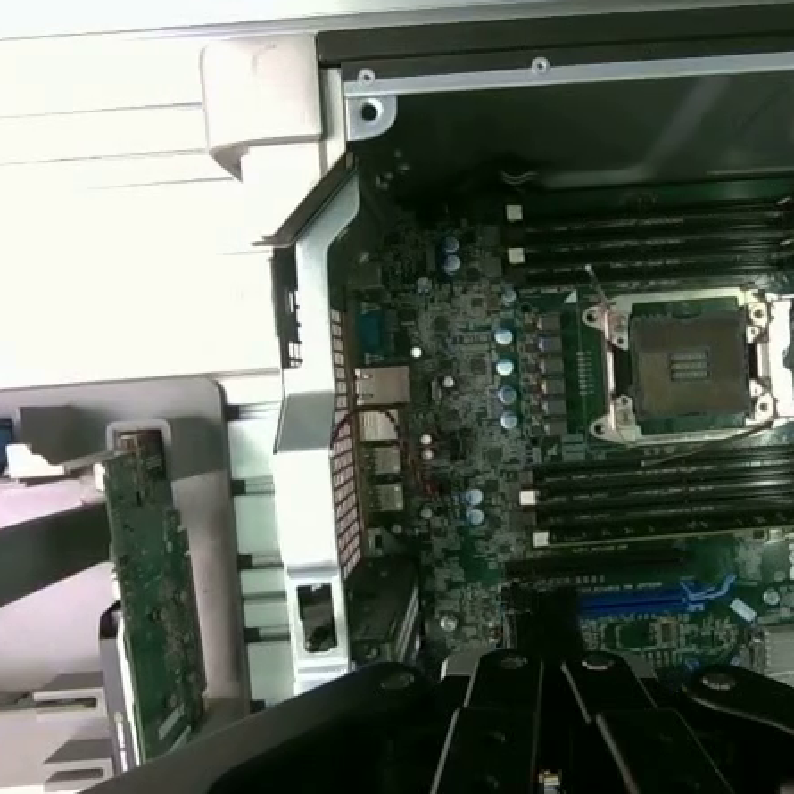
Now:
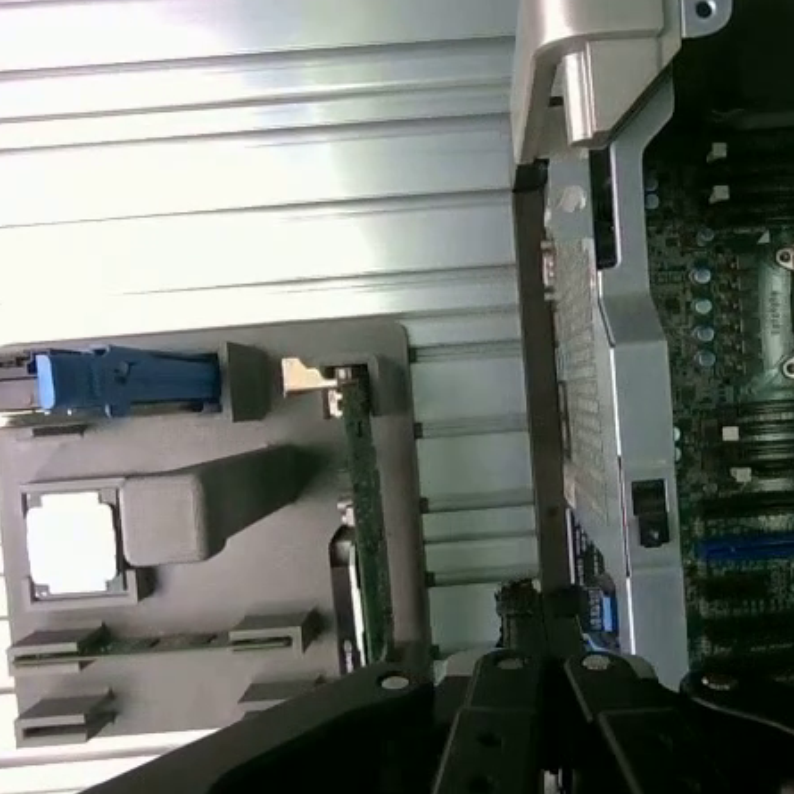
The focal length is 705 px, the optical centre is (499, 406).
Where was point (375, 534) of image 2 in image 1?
[164, 600]
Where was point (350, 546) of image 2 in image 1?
[120, 618]
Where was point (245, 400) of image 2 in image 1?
hidden
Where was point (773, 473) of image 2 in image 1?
[577, 536]
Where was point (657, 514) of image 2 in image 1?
[323, 619]
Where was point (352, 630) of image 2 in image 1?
[122, 702]
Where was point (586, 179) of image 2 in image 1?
[274, 277]
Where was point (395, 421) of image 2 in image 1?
[206, 481]
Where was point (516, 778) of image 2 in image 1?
on the gripper
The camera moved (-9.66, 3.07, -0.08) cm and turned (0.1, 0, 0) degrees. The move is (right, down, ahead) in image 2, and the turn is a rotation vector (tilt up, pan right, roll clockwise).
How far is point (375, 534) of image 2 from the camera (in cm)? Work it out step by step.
Match in image 1: (164, 600)
Lens distortion: small
Without the rotation = (164, 600) rotated by (-0.1, 0, 0) degrees = (164, 601)
Parallax in x = 164 - 375 = -211 px
Pixels from centre = 164 - 499 = -335 px
Depth = (focal length * move right - pixels from centre * move ahead) / parallax = (705 * (-9.66) - (-335) * (-0.08)) / (-211) = (-6810.3 - 26.8) / (-211) = -6837.1 / (-211) = 32.4 cm
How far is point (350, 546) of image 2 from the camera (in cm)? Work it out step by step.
Match in image 1: (120, 618)
Lens distortion: small
Without the rotation = (120, 618) rotated by (-0.1, 0, 0) degrees = (120, 619)
Parallax in x = 120 - 350 = -230 px
Pixels from centre = 120 - 499 = -379 px
Depth = (focal length * move right - pixels from centre * move ahead) / parallax = (705 * (-9.66) - (-379) * (-0.08)) / (-230) = (-6810.3 - 30.32) / (-230) = -6840.62 / (-230) = 29.7 cm
